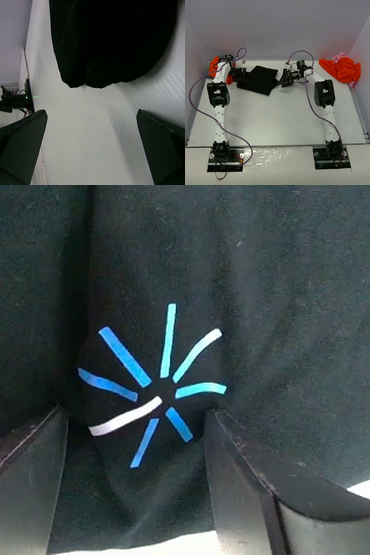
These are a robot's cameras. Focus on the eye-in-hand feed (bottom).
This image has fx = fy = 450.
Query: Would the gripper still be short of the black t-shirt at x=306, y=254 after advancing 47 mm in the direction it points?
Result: No
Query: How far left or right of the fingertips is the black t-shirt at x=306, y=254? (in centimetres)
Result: 5.1 cm right
